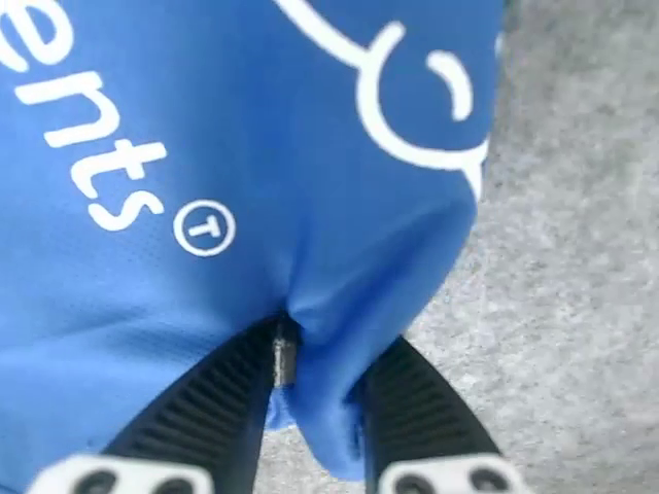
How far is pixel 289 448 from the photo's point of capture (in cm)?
15.1

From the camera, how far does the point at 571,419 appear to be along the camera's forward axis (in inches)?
6.17

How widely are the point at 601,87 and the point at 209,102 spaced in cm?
8.0

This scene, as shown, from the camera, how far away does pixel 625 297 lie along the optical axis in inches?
5.12

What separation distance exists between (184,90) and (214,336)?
0.206 feet

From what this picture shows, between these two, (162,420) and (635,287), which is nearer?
(162,420)

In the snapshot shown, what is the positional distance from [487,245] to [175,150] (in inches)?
2.99

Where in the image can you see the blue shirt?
(238, 154)

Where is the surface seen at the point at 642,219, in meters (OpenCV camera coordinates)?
(0.076, -0.007, 0.117)

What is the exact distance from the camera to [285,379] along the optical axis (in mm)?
121

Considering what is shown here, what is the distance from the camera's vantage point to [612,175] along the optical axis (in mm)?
109

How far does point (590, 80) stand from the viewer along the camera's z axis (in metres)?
0.097

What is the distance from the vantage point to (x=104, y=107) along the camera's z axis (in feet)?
0.277

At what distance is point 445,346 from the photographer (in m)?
0.134

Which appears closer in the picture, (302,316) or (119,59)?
(119,59)

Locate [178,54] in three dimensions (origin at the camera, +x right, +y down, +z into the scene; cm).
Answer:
(-2.8, -3.3, 8.0)

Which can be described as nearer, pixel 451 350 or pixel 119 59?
pixel 119 59

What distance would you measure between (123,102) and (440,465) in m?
0.083
